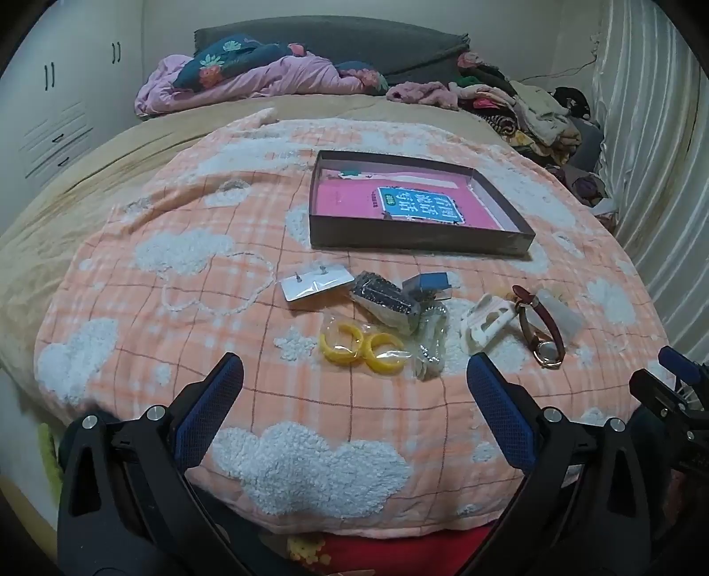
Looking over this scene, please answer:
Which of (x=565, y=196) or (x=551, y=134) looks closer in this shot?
(x=565, y=196)

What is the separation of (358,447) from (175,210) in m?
0.402

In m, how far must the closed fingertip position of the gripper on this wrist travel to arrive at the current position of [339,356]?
0.088

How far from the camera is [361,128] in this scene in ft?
2.253

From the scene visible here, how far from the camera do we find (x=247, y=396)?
190 mm

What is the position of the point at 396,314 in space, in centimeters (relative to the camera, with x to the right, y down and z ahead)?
(3.5, 2.7, 22.5)

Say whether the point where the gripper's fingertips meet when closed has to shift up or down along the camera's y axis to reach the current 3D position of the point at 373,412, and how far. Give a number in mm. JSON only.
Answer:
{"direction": "down", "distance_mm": 65}

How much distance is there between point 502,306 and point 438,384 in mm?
105

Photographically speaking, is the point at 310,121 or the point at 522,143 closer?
the point at 310,121

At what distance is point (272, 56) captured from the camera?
3.594ft

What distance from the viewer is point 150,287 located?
0.789ft

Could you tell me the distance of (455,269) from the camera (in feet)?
0.983

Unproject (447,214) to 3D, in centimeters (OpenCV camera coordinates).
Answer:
(14.0, -10.1, 38.3)

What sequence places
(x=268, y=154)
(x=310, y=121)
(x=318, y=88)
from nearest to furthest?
(x=268, y=154) < (x=310, y=121) < (x=318, y=88)

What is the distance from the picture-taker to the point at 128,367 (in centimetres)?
18.2

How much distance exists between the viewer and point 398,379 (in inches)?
8.32

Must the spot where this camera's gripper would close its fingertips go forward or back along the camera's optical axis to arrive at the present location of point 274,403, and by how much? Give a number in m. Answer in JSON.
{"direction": "forward", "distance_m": 0.058}

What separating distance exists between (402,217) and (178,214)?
1.078 ft

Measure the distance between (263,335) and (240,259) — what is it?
3.81 inches

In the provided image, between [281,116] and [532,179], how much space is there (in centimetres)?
82.7

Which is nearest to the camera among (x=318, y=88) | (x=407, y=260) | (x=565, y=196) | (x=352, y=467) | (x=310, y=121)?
(x=352, y=467)

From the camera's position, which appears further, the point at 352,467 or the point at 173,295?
the point at 173,295

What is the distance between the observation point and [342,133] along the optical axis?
636 mm

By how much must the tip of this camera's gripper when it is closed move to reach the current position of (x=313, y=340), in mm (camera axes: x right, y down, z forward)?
(-34, 14, 95)

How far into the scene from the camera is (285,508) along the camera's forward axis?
150 mm

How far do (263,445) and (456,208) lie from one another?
40.5 centimetres

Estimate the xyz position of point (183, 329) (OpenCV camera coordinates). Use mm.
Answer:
(-159, 44, 217)
